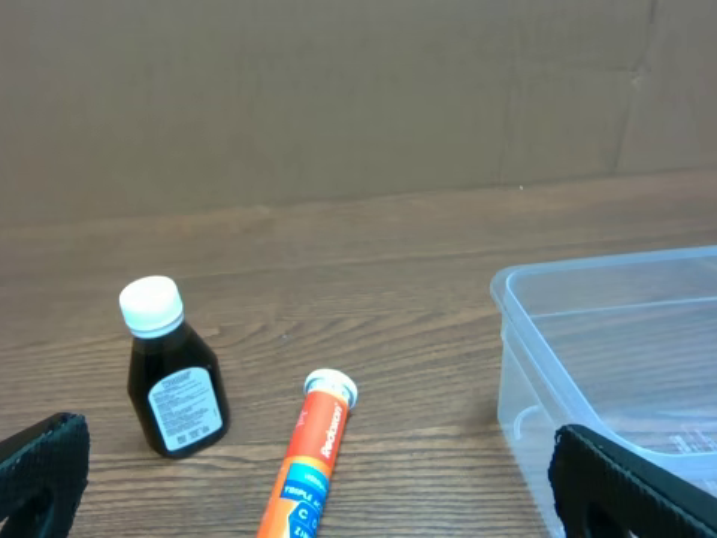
horizontal and vertical TCP correction for the orange tube at 302,486	Left by 0.7 centimeters / down by 13.0 centimeters
distance from fingertips to the white cap at 153,307	17.8 centimeters
fingertips to the dark bottle at 175,383	19.0 centimeters
depth of the orange tube at 302,486	24.1 centimeters
